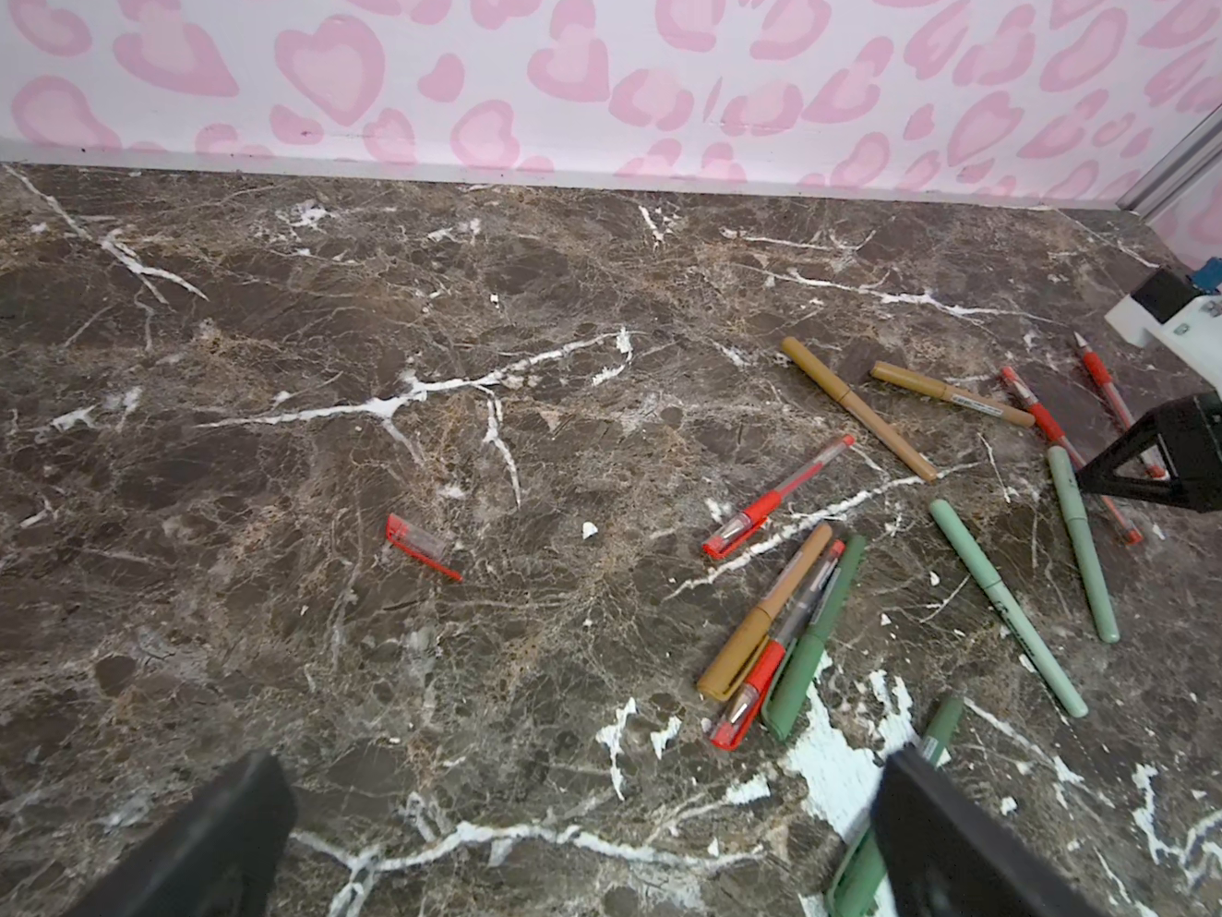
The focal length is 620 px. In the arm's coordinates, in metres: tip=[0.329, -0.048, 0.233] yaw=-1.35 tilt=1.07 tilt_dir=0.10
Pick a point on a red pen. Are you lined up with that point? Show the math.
Red pen: pixel (742, 710)
Where the gripper would land if lowered straight down: (462, 849)
Error right in the picture ≈ 0.141 m
Error up in the picture ≈ 0.057 m
Picture right, in the arm's axes = (cos(yaw), sin(yaw)) = (cos(-1.35), sin(-1.35)) = (0.219, -0.976)
Picture up, in the arm's axes = (-sin(yaw), cos(yaw)) = (0.976, 0.219)
Move = error right × picture right + error up × picture up = 0.141 × (0.219, -0.976) + 0.057 × (0.976, 0.219) = (0.087, -0.125) m
Target = tip + move = (0.329, -0.048) + (0.087, -0.125) = (0.416, -0.173) m
Length of the move = √(0.087² + (-0.125)²) = 0.152 m
Lined up (within 0.02 m)? 0.152 ≥ 0.02, so no
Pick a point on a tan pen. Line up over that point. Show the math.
Tan pen: pixel (797, 352)
Where the gripper would land if lowered straight down: (462, 849)
Error right in the picture ≈ 0.223 m
Error up in the picture ≈ 0.294 m
Picture right, in the arm's axes = (cos(yaw), sin(yaw)) = (cos(-1.35), sin(-1.35)) = (0.219, -0.976)
Picture up, in the arm's axes = (-sin(yaw), cos(yaw)) = (0.976, 0.219)
Move = error right × picture right + error up × picture up = 0.223 × (0.219, -0.976) + 0.294 × (0.976, 0.219) = (0.336, -0.153) m
Target = tip + move = (0.329, -0.048) + (0.336, -0.153) = (0.665, -0.201) m
Length of the move = √(0.336² + (-0.153)²) = 0.369 m
Lined up already (within 0.02 m)? 0.369 ≥ 0.02, so no
